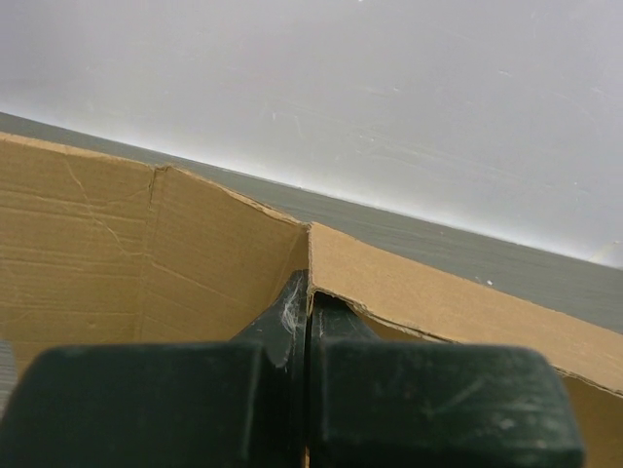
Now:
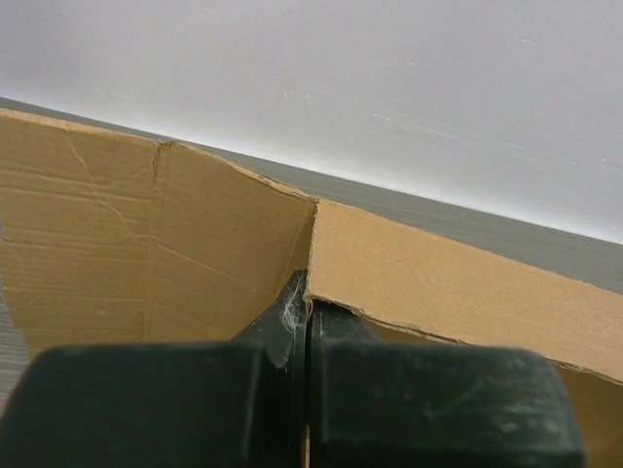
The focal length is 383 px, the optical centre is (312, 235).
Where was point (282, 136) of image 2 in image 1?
[270, 155]
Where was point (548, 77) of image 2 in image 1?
[523, 106]
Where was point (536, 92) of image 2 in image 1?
[513, 119]
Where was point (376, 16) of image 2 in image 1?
[362, 45]
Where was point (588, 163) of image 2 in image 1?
[560, 186]
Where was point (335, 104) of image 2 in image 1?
[322, 126]
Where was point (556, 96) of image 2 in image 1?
[531, 123]
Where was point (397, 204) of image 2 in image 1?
[380, 222]
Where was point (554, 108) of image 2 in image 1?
[529, 135]
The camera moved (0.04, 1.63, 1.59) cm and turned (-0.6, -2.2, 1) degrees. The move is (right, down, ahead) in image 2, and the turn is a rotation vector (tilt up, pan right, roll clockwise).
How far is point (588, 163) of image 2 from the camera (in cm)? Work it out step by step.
Match in image 1: (560, 186)
Lens distortion: small
Corrected for the turn = (560, 186) rotated by (0.6, 2.2, -1) degrees = (581, 176)
Disparity in y = 176 - 163 = 13 px
Pixels from centre = 176 - 235 = -59 px
Depth = (focal length * move down - pixels from centre * move ahead) / disparity = (383 * 1.63 - (-59) * 1.59) / 13 = (624.29 - (-93.81)) / 13 = 718.1 / 13 = 55.2 cm
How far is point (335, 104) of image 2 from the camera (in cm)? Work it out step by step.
Match in image 1: (322, 126)
Lens distortion: small
Corrected for the turn = (322, 126) rotated by (0.6, 2.2, -1) degrees = (335, 121)
Disparity in y = 121 - 104 = 17 px
Pixels from centre = 121 - 235 = -114 px
Depth = (focal length * move down - pixels from centre * move ahead) / disparity = (383 * 1.63 - (-114) * 1.59) / 17 = (624.29 - (-181.26)) / 17 = 805.55 / 17 = 47.4 cm
